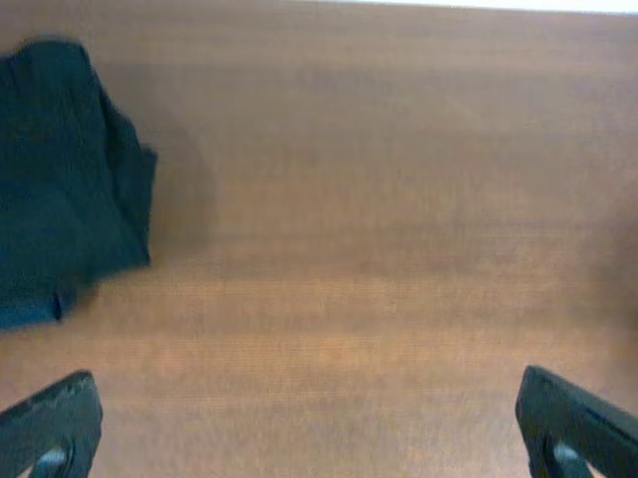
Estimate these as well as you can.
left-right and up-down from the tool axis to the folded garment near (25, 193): Left by 20.1 centimetres and down by 3.1 centimetres.
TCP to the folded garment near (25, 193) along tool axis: 21.3 centimetres.
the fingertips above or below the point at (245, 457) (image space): Above.
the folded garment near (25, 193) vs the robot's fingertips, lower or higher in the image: Higher.
